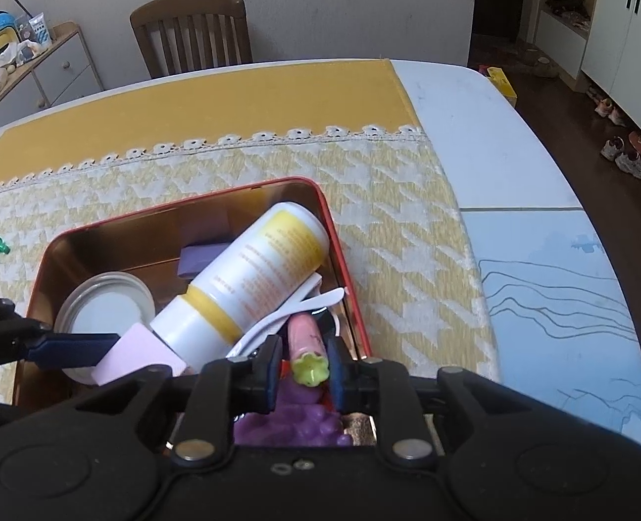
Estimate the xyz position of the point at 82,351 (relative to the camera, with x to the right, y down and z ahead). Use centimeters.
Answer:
(-11.8, 4.6, 15.3)

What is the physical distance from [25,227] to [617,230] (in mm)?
1771

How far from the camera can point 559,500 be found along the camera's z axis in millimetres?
39

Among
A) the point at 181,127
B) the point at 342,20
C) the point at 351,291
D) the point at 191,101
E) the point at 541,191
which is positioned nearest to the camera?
the point at 351,291

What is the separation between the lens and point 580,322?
0.208 m

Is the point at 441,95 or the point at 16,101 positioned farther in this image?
the point at 16,101

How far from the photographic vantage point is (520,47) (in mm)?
2111

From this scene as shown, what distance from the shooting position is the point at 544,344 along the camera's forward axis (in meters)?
0.203

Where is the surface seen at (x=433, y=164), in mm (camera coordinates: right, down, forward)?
(98, -82, 300)

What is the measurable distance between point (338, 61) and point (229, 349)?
40.0cm

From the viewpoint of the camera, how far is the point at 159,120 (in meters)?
0.379

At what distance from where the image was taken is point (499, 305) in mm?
222

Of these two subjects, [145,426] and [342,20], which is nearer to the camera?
[145,426]

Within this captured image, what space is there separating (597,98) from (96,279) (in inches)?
103.58

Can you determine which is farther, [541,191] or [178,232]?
[541,191]

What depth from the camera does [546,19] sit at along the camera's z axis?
1.868 metres

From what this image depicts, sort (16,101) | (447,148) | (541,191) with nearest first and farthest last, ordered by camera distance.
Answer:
1. (541,191)
2. (447,148)
3. (16,101)

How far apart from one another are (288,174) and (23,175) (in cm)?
36.8

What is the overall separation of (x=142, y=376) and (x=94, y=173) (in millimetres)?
342

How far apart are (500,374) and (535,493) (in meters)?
0.172

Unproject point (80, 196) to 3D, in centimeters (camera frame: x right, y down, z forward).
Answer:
(-24.3, -6.5, 31.4)

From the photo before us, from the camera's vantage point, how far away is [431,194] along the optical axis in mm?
279

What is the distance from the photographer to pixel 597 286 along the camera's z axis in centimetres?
22.2
